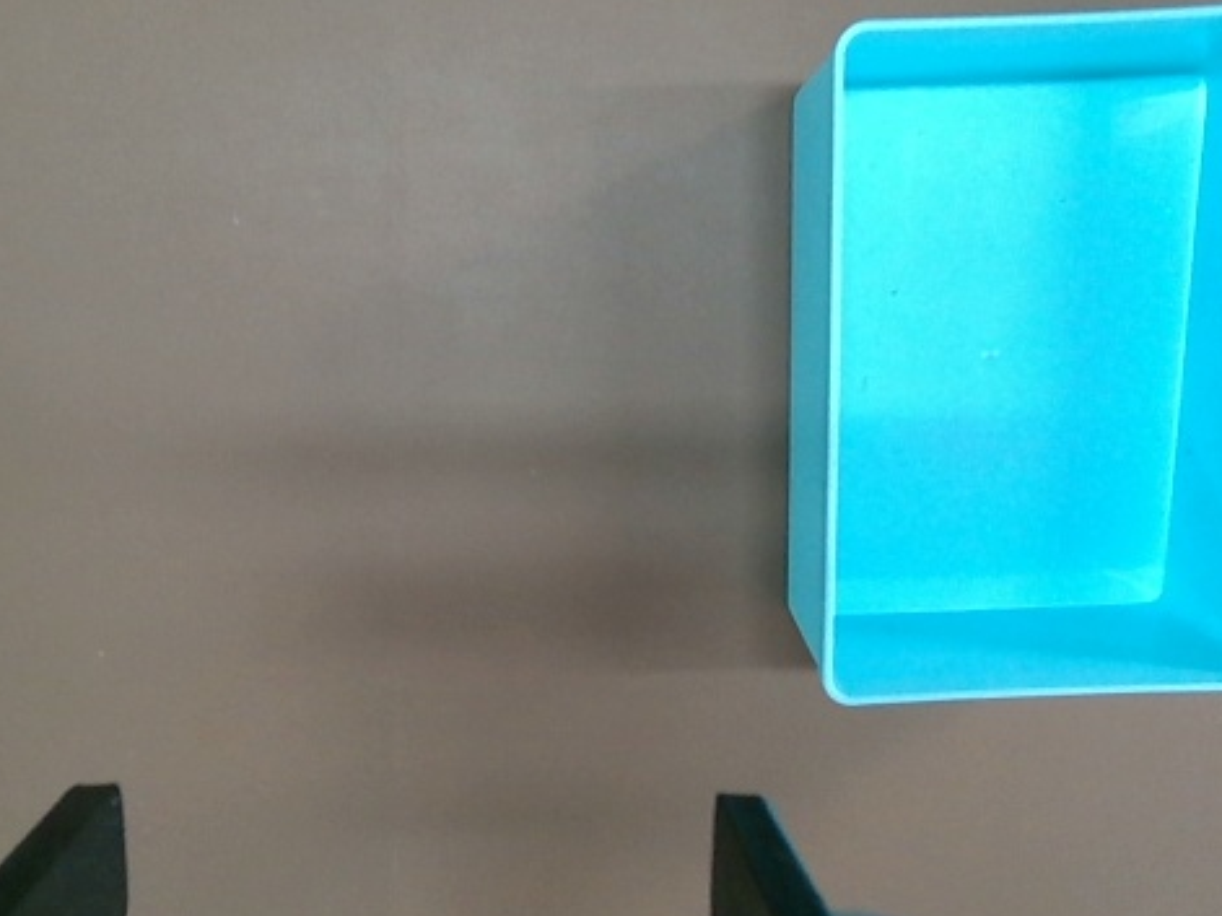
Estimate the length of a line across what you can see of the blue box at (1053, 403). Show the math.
Actual size ≈ 32.0 cm
Opposite edges: (1053, 16), (1053, 691)
Apparent size = 691 − 16 = 675 px
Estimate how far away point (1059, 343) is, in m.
0.561
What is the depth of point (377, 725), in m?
0.609
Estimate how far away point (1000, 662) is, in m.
0.522
